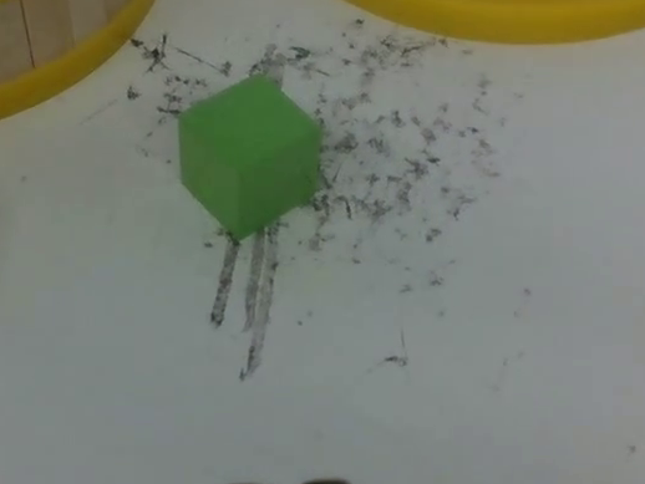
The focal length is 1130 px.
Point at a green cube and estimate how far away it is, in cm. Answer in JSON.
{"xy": [249, 136], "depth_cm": 36.3}
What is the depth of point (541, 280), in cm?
37.1
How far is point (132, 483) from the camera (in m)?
0.325
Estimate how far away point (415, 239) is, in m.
0.381
